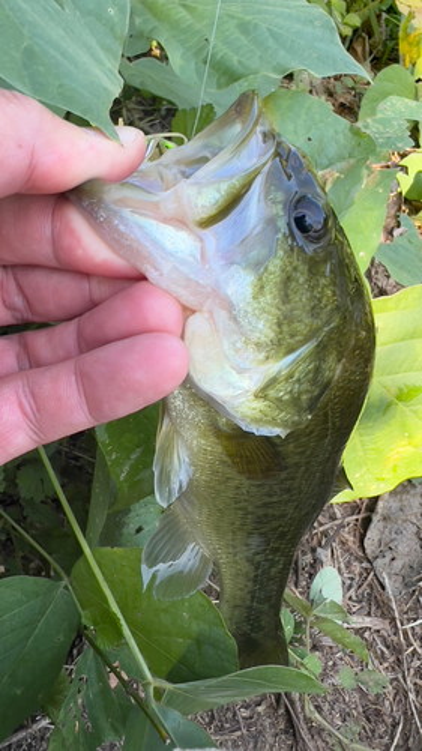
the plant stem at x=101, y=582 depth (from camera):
431 mm
